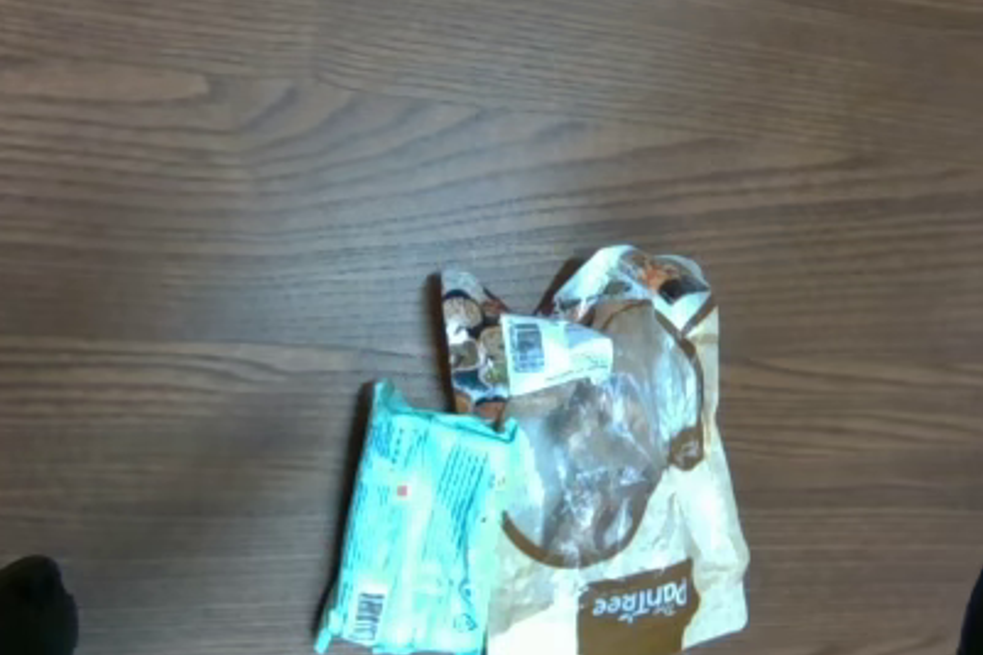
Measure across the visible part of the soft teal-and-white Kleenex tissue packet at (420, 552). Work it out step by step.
Actual size ~ 11.3 cm
Endpoints: (398, 653), (451, 416)
Size in pixels = sqrt((451 - 398)**2 + (653 - 416)**2) = 243 px
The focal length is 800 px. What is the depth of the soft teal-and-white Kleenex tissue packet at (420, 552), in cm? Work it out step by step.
Distance = focal length * actual size / size in pixels = 800 * 11.3 / 243 = 37.2 cm
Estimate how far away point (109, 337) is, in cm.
35.1
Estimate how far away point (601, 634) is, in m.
0.382
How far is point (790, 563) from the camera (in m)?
0.445
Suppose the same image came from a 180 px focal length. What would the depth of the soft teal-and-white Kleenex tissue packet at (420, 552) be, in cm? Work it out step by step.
Distance = focal length * actual size / size in pixels = 180 * 11.3 / 243 = 8.4 cm
